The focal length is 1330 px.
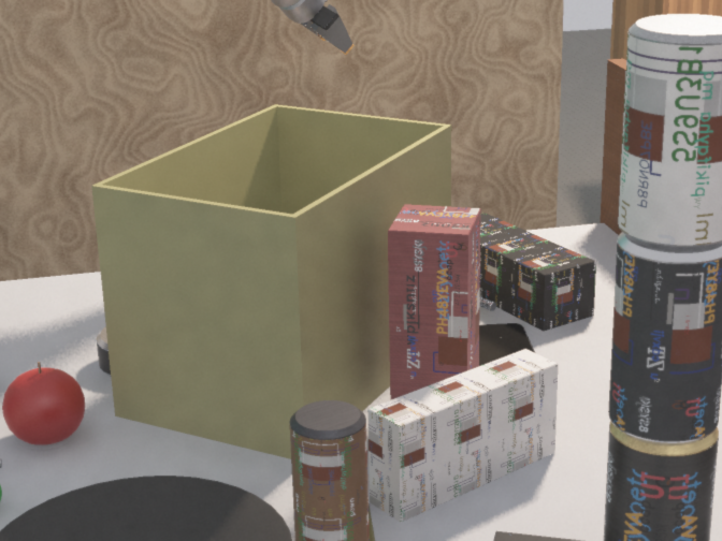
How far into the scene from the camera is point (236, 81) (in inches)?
68.13

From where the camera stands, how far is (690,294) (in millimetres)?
743

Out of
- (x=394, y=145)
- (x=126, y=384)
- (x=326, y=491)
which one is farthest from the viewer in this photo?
(x=394, y=145)

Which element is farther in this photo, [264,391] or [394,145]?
[394,145]

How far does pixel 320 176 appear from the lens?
54.16 inches

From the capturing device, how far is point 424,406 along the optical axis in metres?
1.03

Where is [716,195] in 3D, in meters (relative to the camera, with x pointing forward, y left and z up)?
(0.728, -0.196, 0.041)

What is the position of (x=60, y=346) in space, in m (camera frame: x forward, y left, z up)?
(1.360, 0.306, -0.077)

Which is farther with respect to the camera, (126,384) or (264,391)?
(126,384)

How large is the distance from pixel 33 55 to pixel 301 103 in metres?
0.34

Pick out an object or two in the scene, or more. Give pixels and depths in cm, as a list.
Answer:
- can (668, 341): 75.4 cm
- box (433, 295): 111.5 cm

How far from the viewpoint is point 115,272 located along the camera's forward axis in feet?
3.79

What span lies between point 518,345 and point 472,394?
277mm

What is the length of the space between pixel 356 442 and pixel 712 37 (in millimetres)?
370

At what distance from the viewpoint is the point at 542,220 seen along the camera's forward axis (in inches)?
74.68

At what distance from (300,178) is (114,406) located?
1.066 ft

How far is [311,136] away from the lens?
1.36 metres

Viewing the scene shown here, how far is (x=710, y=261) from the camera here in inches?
29.08
